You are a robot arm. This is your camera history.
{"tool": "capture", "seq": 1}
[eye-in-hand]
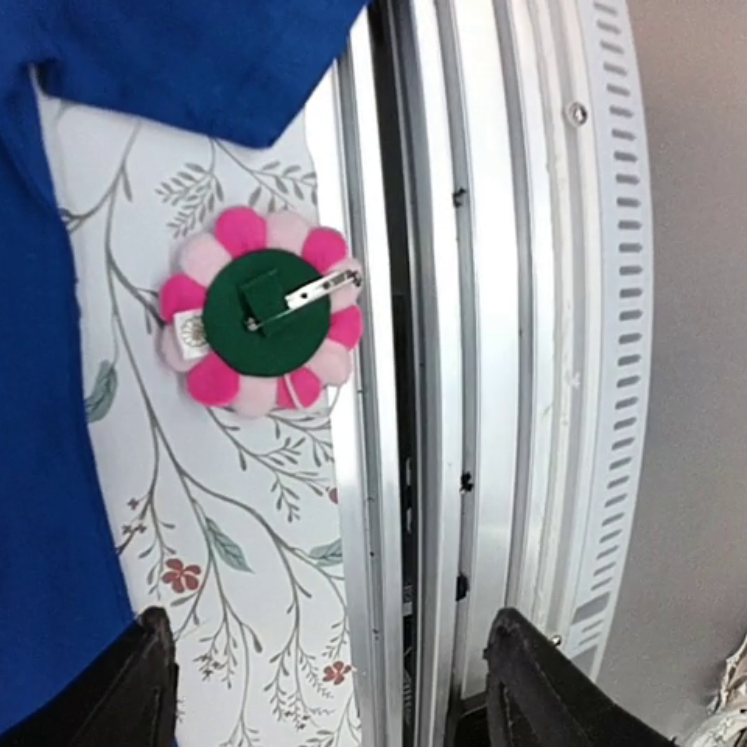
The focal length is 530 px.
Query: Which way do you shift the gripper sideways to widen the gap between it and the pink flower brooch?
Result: right
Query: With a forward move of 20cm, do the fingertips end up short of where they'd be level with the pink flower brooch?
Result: Nope.
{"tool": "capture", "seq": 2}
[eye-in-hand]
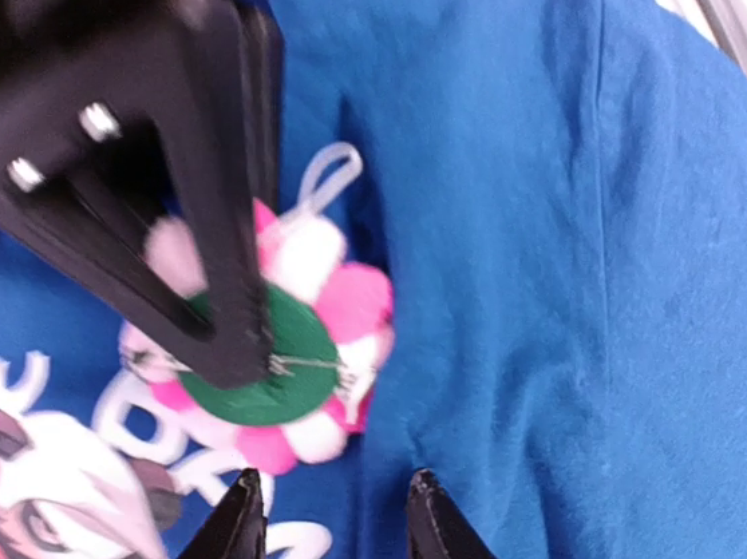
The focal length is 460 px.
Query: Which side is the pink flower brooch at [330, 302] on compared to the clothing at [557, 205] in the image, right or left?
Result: left
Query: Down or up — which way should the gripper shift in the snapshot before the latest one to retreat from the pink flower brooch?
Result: down
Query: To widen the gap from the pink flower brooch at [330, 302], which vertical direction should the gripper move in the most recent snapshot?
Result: down
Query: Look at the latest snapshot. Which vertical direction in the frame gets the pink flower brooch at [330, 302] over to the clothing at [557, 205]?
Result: up
